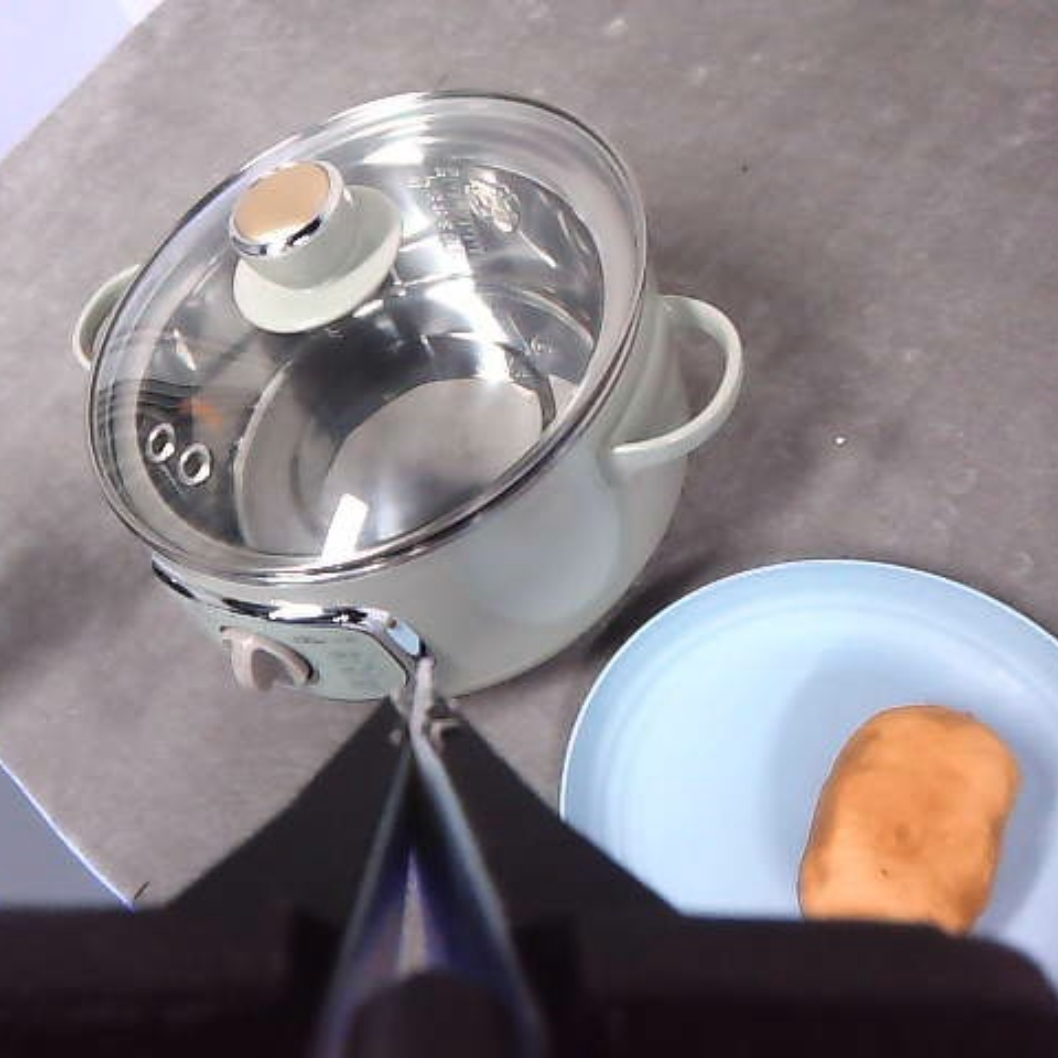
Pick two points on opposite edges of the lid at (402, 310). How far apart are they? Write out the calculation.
Physical size ≈ 23.2 cm
Endpoints: (121, 517), (614, 156)
Size in the image = √((614 − 121)² + (517 − 156)²) = 611 px
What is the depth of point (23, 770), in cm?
51.0
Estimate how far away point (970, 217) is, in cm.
48.7
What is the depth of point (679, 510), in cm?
46.1
